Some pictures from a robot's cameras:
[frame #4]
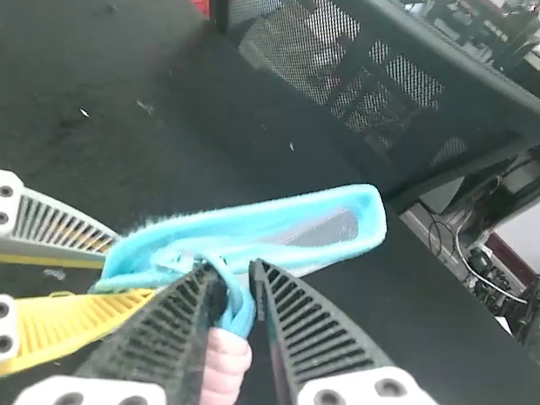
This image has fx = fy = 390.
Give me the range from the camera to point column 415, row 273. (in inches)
17.9 inches from the camera.
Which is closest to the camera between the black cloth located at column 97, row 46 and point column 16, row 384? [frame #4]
The closer one is point column 16, row 384.
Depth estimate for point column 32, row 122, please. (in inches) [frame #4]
That's 15.2 inches.
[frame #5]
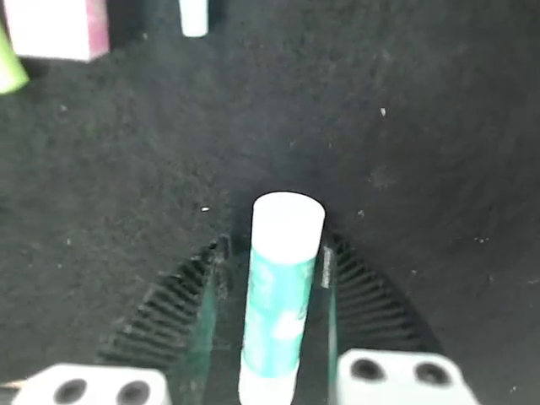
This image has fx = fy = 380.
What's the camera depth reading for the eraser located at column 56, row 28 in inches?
Roughly 3.3 inches.
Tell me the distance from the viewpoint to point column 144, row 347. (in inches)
Approximately 3.4 inches.
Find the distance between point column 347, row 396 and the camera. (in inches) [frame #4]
3.0 inches, roughly.
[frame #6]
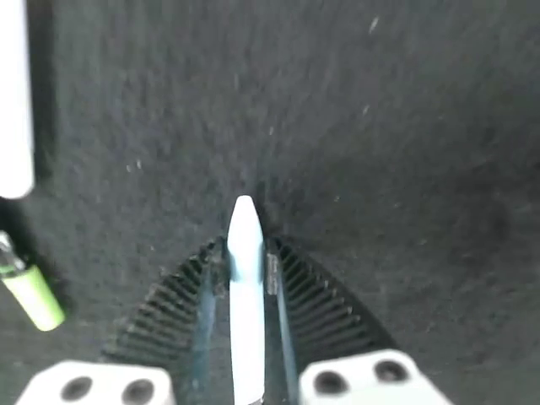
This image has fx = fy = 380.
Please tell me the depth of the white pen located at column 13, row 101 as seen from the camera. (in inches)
Around 4.2 inches.
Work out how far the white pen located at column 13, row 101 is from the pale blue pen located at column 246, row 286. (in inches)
~3.5 inches
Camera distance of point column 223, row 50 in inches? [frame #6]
Depth: 4.0 inches.
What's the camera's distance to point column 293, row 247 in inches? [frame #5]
About 4.3 inches from the camera.
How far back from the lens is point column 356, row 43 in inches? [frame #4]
About 18.9 inches from the camera.
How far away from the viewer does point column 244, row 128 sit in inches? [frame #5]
Roughly 4.3 inches.
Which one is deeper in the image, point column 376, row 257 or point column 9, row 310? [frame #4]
It would be point column 376, row 257.
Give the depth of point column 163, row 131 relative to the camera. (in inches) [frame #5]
4.4 inches from the camera.
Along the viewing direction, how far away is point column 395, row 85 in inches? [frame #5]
The camera is 4.0 inches from point column 395, row 85.
